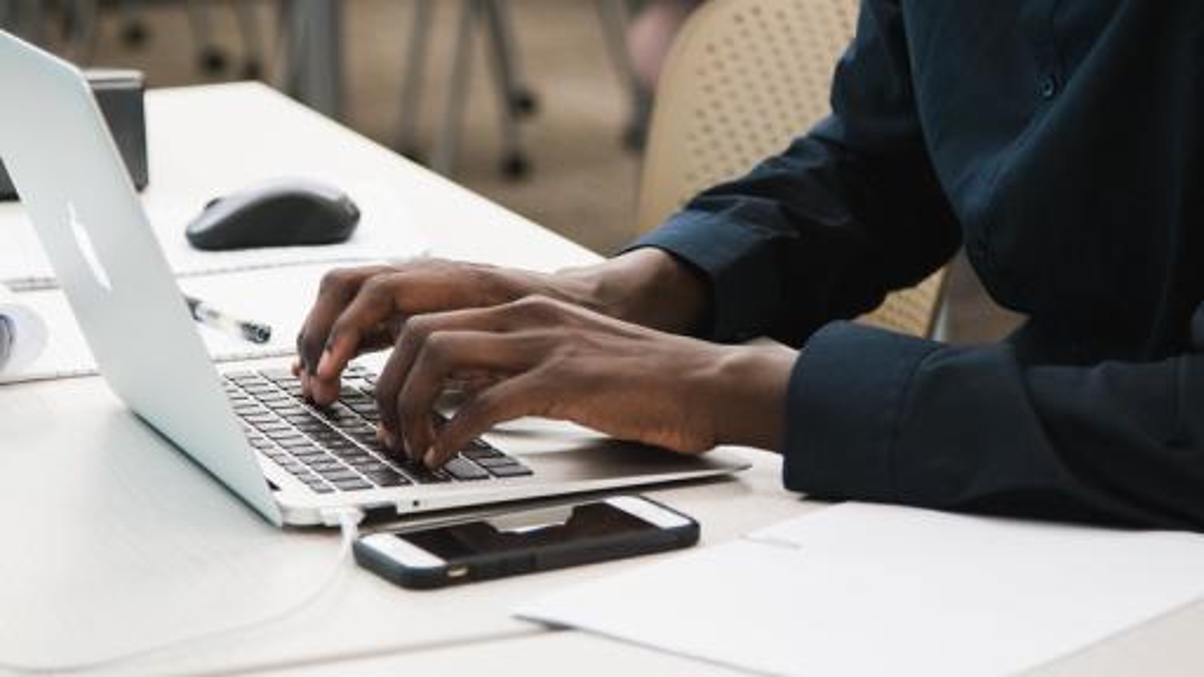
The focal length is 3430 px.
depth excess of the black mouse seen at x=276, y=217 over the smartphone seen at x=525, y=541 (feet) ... 1.6
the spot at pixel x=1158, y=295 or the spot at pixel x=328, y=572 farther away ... spot at pixel x=1158, y=295
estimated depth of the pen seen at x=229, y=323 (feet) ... 5.5
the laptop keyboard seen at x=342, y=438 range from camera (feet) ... 4.8
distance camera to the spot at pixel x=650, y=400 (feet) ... 4.7
